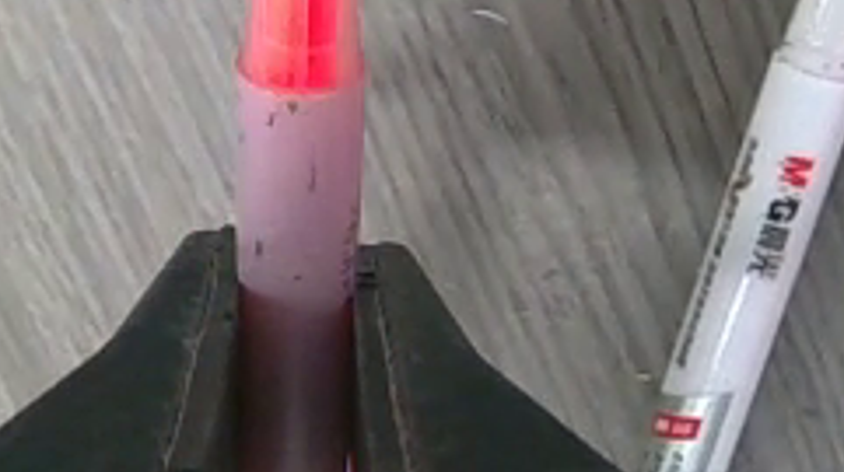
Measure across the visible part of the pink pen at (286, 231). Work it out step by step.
Real size ≈ 1.0 cm
Edge pixels: (238, 230), (354, 234)
Size in pixels = √((354 - 238)² + (234 - 230)²) = 116 px
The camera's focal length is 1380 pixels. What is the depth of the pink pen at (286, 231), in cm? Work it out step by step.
Distance from the camera = focal length · real size / size in pixels = 1380 · 1.0 / 116 = 11.9 cm
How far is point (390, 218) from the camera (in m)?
0.177
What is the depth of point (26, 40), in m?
0.186
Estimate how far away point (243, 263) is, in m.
0.124
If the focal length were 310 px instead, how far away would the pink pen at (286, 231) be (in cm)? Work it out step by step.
Distance from the camera = focal length · real size / size in pixels = 310 · 1.0 / 116 = 2.7 cm
